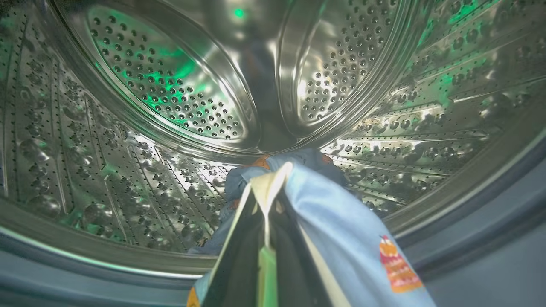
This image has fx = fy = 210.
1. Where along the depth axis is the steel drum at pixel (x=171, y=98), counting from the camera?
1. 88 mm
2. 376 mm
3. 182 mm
2.
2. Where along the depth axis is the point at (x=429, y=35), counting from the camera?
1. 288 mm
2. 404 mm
1.
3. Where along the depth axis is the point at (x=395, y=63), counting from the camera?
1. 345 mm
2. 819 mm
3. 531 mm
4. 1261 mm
1.
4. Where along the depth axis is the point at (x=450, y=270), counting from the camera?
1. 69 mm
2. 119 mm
2.
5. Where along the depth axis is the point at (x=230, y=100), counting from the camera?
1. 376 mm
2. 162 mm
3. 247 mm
1.
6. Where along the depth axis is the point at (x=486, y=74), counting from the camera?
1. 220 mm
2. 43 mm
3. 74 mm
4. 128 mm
1.
